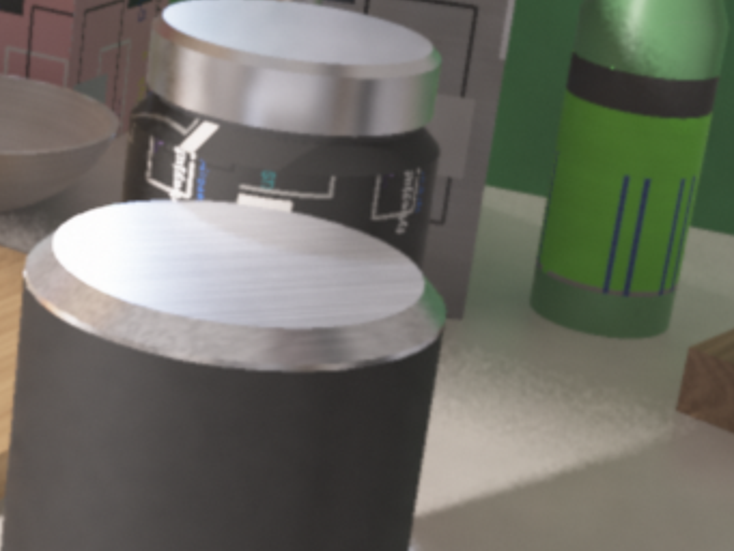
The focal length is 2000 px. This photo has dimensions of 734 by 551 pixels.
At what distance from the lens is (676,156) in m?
0.650

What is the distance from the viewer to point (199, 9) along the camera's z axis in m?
0.392

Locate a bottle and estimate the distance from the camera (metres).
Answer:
(636, 117), 0.643 metres

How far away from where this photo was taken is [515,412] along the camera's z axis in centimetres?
59.3

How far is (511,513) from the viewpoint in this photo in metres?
0.526

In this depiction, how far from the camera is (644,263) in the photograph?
2.164ft

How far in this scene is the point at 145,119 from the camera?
0.381 meters
